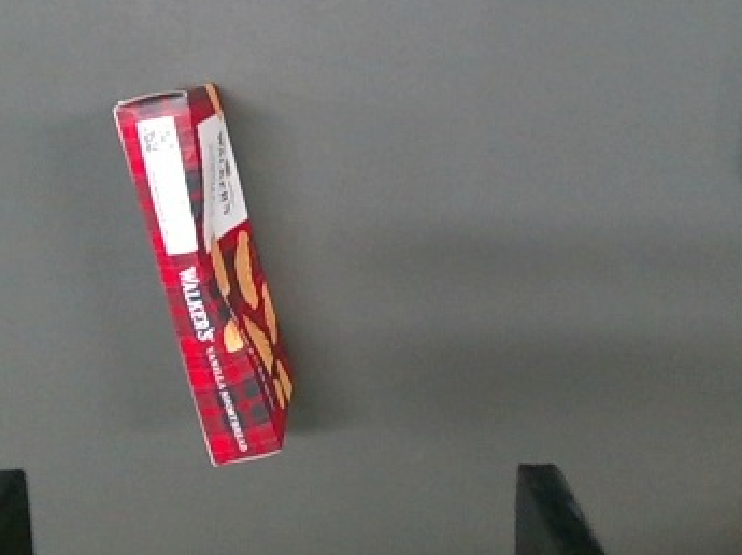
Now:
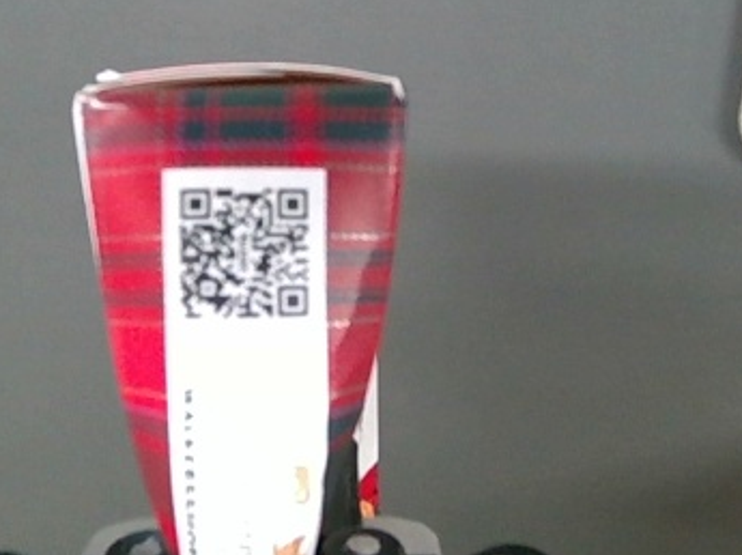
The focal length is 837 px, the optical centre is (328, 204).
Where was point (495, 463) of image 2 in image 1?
hidden
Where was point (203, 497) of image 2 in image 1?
moved
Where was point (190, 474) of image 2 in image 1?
moved
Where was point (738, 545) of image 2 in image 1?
out of view
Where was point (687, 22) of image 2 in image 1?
[708, 67]
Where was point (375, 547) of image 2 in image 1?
on the gripper
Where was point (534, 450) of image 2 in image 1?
hidden
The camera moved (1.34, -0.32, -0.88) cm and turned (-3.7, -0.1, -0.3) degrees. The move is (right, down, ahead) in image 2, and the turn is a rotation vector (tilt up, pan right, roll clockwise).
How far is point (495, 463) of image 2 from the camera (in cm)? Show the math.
In image 1: hidden, so can't triangulate
Depth by eye ~ 60.0 cm
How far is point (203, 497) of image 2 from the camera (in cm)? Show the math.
In image 1: it moved, so can't triangulate
Depth by eye ~ 9.9 cm
